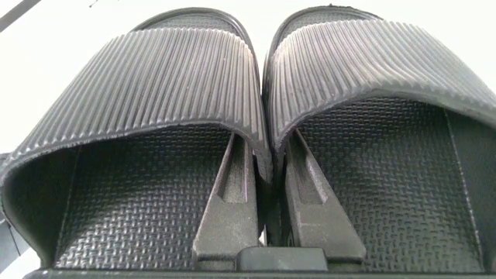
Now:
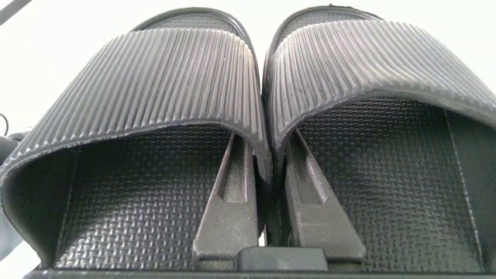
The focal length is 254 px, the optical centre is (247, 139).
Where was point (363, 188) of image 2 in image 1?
moved
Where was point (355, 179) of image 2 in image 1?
moved
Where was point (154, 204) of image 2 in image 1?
moved
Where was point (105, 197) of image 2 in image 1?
moved
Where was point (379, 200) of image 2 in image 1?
moved
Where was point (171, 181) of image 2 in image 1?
moved
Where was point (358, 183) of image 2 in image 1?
moved
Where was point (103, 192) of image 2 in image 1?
moved
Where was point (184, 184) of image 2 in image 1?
moved
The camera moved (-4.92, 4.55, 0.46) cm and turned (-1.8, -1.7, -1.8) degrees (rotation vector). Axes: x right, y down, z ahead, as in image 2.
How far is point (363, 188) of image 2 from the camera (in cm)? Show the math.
Match in image 1: it moved, so can't triangulate
Estimated depth ≈ 10.5 cm
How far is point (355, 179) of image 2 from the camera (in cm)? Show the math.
Match in image 1: it moved, so can't triangulate
Estimated depth ≈ 10.6 cm
